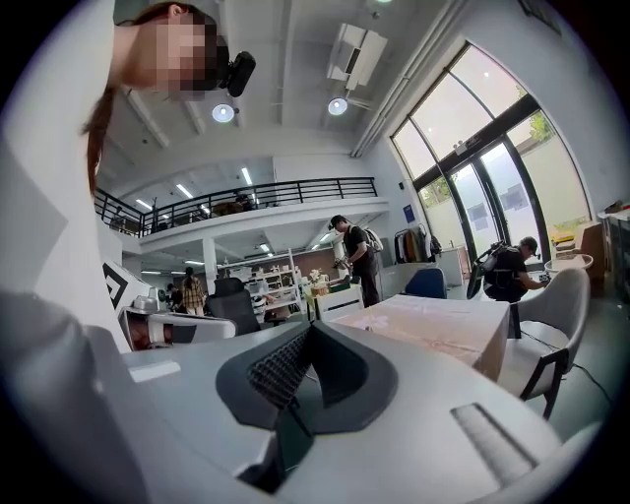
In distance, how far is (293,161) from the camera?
4515 mm

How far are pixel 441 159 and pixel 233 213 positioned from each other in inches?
229.52

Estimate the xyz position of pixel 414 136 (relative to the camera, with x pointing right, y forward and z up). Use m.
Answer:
(2.750, 3.016, 3.085)

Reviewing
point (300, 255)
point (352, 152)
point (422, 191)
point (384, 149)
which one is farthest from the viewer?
point (300, 255)

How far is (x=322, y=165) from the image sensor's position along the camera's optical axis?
15.182 feet

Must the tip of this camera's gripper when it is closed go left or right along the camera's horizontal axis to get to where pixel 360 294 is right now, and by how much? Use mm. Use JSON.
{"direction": "right", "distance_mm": 390}

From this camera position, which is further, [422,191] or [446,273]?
[422,191]

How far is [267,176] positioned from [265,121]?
7.841 feet

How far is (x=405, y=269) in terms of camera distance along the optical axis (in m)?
3.086

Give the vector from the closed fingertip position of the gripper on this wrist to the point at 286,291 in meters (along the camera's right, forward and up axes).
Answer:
(-0.724, 3.742, -1.093)

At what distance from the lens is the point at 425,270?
118.0 cm

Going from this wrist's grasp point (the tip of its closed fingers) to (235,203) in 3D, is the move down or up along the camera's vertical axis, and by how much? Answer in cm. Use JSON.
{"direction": "up", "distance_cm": 141.8}

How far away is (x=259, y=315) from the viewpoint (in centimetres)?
377.6

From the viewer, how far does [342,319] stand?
80.5cm

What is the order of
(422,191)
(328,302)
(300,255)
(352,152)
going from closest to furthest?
(328,302)
(422,191)
(352,152)
(300,255)

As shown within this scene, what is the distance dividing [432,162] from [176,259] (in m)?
9.806

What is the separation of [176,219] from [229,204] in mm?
1892

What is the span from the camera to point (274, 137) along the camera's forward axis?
4257 millimetres

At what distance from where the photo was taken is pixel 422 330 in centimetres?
44.8

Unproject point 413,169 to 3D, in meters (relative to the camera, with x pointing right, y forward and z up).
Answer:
(2.810, 3.443, 2.239)

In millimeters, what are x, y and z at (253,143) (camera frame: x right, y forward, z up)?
(-2009, 4104, 3501)

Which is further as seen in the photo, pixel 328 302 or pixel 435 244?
pixel 435 244

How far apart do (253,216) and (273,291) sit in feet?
6.511

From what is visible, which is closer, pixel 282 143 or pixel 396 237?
pixel 396 237

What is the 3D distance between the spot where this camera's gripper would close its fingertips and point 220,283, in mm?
1500

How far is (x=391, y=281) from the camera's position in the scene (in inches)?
141.82

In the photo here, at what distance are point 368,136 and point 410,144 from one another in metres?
1.361
